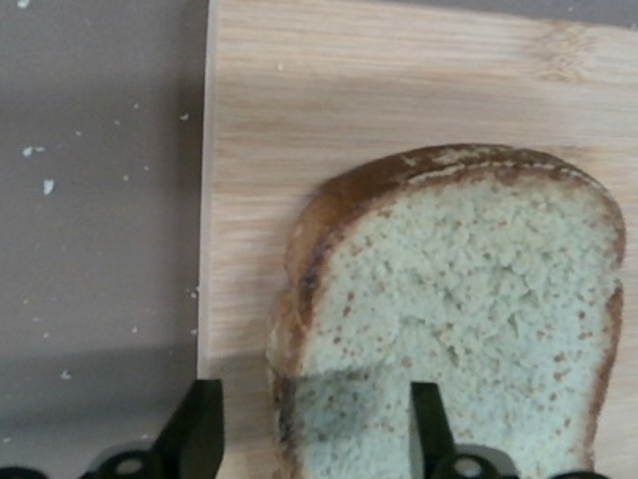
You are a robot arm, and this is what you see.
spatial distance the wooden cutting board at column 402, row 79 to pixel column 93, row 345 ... 11.3 centimeters.
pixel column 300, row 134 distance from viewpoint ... 15.9 centimeters.
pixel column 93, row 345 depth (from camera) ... 17.8 centimeters.
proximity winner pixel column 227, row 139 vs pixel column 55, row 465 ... Pixel column 227, row 139.
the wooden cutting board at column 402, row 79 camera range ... 16.0 centimeters.
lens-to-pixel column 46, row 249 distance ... 16.5 centimeters.
